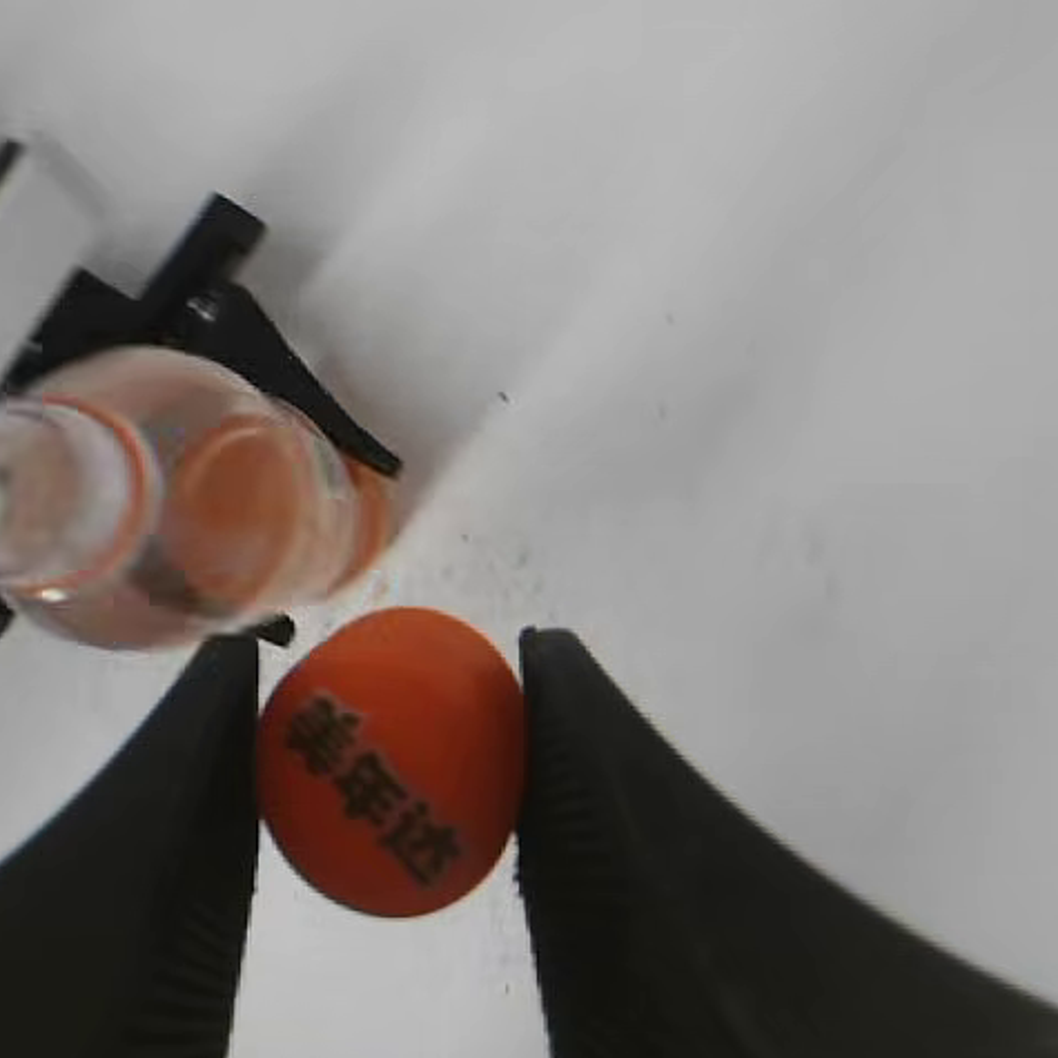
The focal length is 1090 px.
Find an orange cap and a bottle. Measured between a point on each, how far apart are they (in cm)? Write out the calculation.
Orange cap: at (390, 758), depth ≈ 10.7 cm
Bottle: at (143, 502), depth ≈ 16.3 cm
Difference in the image plane ≈ 4.5 cm
Depth difference = 16.3 - 10.7 = 5.6 cm
Total distance = √(difference in the image plane² + depth difference²) = √(4.5² + 5.6²) = 7.2 cm
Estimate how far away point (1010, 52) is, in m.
0.367
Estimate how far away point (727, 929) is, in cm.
6.8
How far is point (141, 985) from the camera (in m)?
0.066
